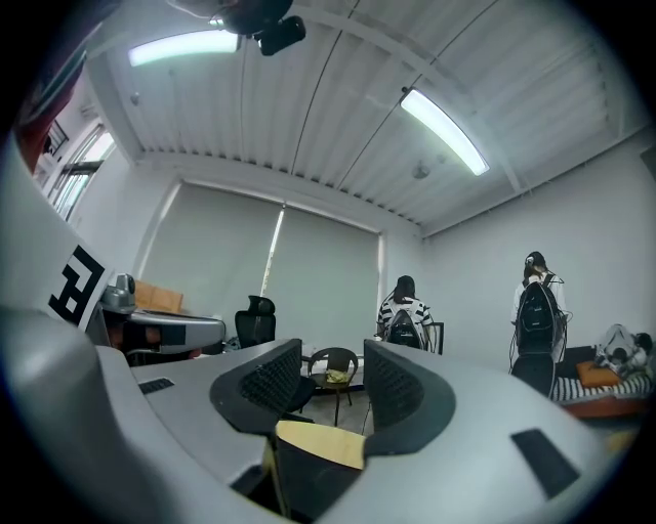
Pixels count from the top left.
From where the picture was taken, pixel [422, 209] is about 3.14 metres away.
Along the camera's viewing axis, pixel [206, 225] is 2.37 metres out.
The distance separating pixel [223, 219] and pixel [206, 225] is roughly 0.34 metres.
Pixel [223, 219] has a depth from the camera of 2.51 metres.
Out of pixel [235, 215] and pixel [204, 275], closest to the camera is pixel [204, 275].
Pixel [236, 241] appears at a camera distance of 2.54 metres.
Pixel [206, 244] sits 2.33 metres from the camera.
